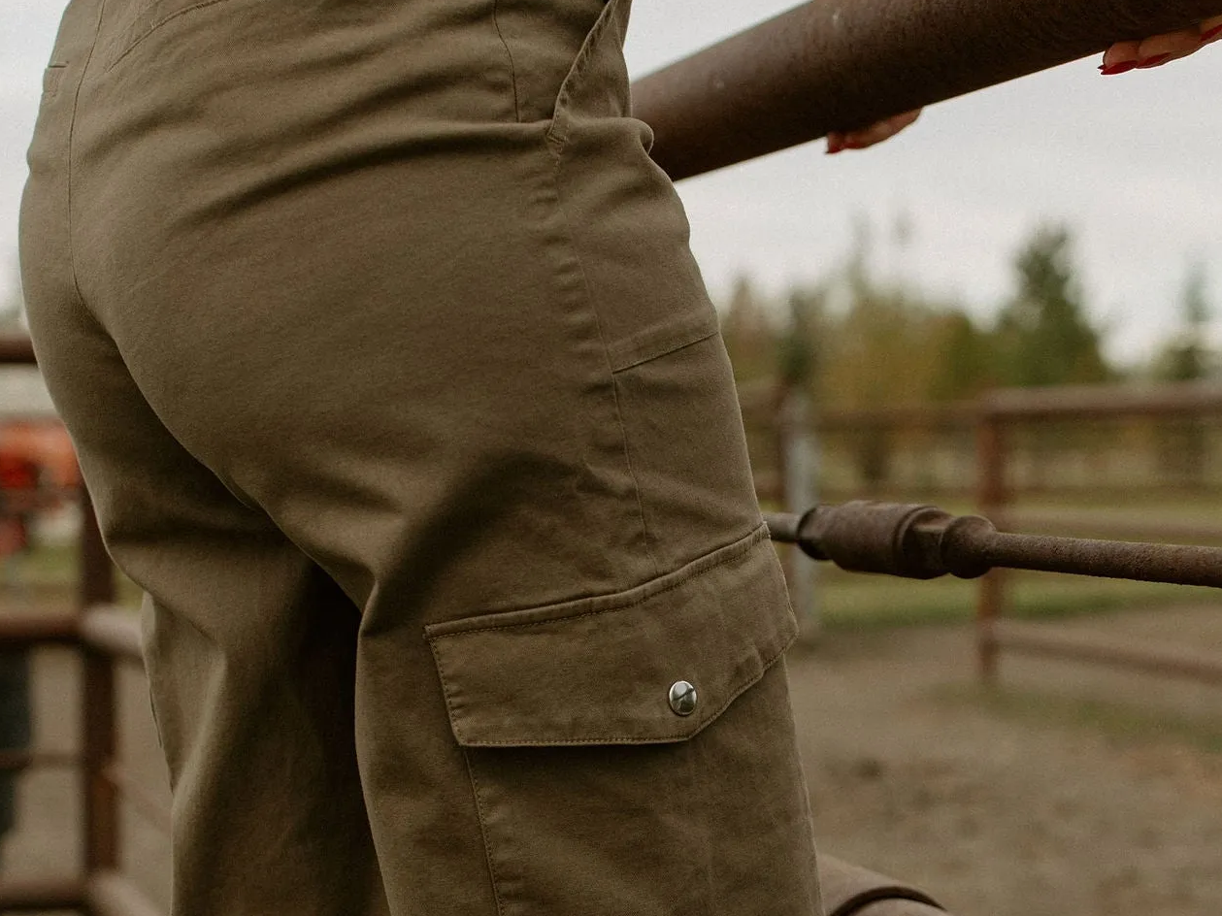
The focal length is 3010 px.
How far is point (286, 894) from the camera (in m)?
1.460
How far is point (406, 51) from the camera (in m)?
1.253
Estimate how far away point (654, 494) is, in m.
1.275
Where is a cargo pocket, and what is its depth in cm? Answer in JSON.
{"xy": [644, 823], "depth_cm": 127.2}
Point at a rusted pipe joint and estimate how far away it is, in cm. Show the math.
Pixel: (898, 540)
Endpoints: (796, 528), (993, 552)
Size in the image = √((993 − 796)² + (552 − 528)²) = 198 px
Real size ≈ 9.9 cm
Depth = focal length × real size / size in the image = 3010 × 9.9 / 198 = 150.5 cm
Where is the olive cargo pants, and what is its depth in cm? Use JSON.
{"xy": [445, 871], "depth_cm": 128.7}
